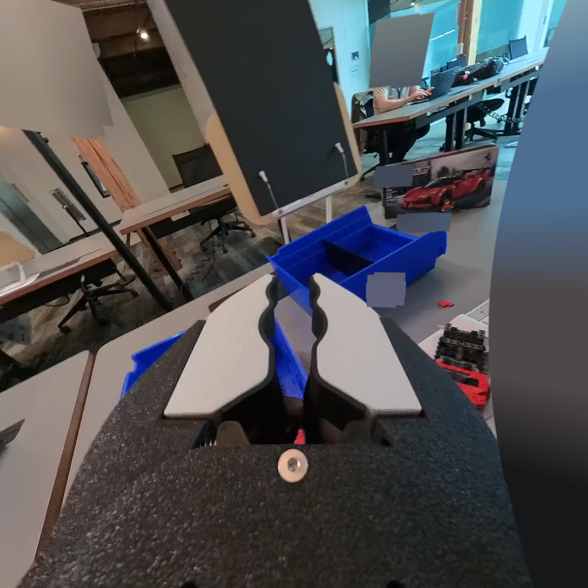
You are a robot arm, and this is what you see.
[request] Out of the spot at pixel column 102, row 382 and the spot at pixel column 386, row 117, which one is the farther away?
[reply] The spot at pixel column 386, row 117
